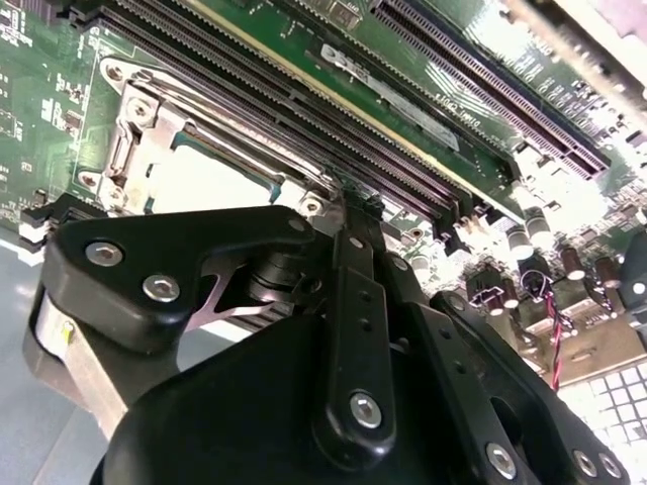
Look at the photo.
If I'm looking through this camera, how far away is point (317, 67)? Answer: Point (317, 67) sits about 3.8 inches away.
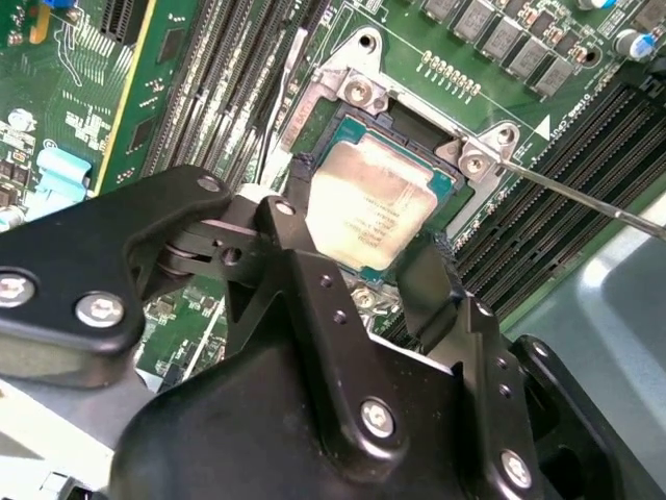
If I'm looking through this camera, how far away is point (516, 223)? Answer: Point (516, 223) sits about 6.2 inches away.
